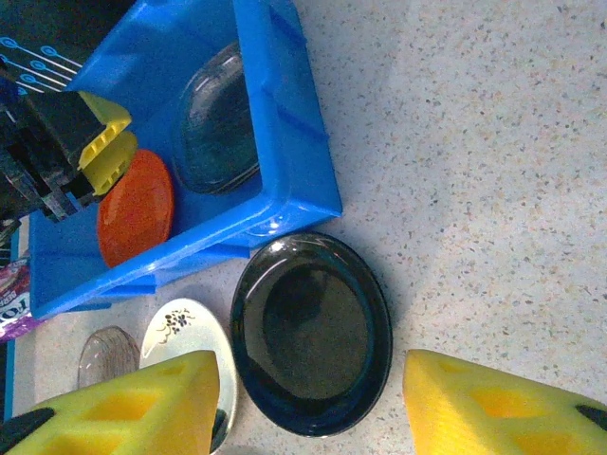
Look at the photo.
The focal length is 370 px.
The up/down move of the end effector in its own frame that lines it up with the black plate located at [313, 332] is 13 centimetres down.
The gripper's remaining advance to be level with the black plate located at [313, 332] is 16 centimetres.
